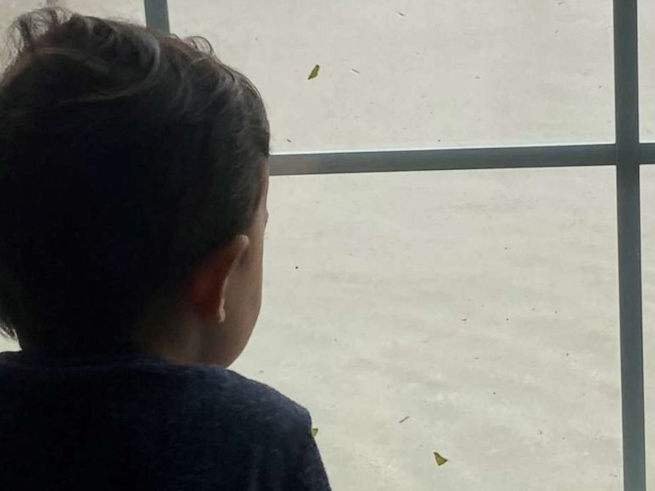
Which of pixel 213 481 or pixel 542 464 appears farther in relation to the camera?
pixel 542 464

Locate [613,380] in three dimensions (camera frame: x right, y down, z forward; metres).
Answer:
(0.31, 0.15, 1.33)

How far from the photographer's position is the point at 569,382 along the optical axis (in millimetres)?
1343

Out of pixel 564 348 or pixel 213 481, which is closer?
pixel 213 481

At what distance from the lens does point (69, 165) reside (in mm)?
801

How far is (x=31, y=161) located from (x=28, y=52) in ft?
0.26

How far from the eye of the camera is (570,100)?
4.13 ft

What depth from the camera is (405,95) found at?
50.7 inches

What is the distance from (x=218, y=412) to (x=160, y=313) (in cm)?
9

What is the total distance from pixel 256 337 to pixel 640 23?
0.53 metres

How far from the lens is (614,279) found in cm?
130

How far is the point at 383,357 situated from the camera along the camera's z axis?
136 cm

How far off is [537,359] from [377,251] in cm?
21

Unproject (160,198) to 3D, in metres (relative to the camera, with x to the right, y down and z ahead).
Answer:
(-0.11, -0.03, 0.81)

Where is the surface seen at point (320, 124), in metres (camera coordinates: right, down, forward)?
(-0.01, -0.13, 1.31)

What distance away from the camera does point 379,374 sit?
4.50 feet

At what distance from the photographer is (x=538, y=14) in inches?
48.7

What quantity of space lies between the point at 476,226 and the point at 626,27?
260mm

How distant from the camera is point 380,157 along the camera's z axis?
1.29m

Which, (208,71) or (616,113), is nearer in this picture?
(208,71)

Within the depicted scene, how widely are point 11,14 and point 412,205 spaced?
18.5 inches
